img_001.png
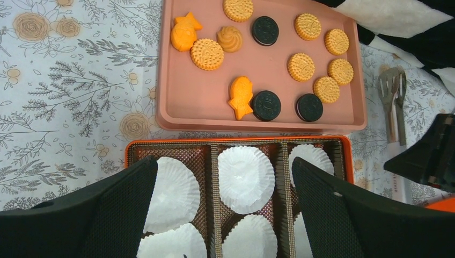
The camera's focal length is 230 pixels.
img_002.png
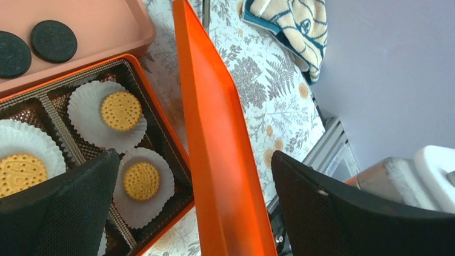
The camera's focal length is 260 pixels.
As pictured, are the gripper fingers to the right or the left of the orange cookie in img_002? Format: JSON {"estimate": "right"}
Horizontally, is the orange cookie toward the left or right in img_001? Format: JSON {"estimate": "right"}
